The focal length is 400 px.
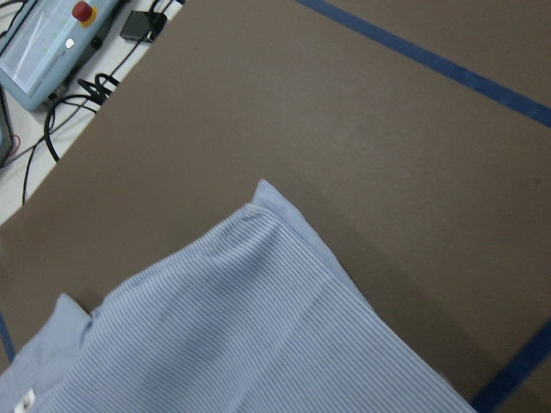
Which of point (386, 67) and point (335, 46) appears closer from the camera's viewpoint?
point (386, 67)

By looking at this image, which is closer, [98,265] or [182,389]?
[182,389]

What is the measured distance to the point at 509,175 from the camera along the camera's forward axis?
0.222m

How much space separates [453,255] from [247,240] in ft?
0.431

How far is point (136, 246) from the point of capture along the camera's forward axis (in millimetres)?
328

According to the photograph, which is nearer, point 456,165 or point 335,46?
point 456,165

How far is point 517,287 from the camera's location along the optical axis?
0.670 feet

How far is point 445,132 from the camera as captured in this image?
9.62 inches

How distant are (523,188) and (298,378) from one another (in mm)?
166

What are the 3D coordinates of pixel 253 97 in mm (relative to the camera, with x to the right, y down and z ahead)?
(-19, -87, 320)

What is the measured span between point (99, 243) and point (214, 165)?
0.128 meters

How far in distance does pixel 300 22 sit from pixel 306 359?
0.831ft

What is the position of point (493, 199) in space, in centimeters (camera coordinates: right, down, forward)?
(12.1, -0.3, 22.2)

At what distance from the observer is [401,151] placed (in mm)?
253

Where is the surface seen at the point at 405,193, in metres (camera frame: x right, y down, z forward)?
(0.079, -0.007, 0.244)

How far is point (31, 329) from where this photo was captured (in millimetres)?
353

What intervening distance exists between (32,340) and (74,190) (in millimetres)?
139

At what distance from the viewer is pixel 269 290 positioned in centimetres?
25.9

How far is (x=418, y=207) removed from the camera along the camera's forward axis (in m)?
0.238

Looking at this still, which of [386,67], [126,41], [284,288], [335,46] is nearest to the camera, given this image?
[284,288]

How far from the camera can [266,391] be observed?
0.241 meters

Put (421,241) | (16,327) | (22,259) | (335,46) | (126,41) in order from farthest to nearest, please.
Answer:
1. (126,41)
2. (22,259)
3. (16,327)
4. (335,46)
5. (421,241)

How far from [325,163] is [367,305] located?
0.100 m
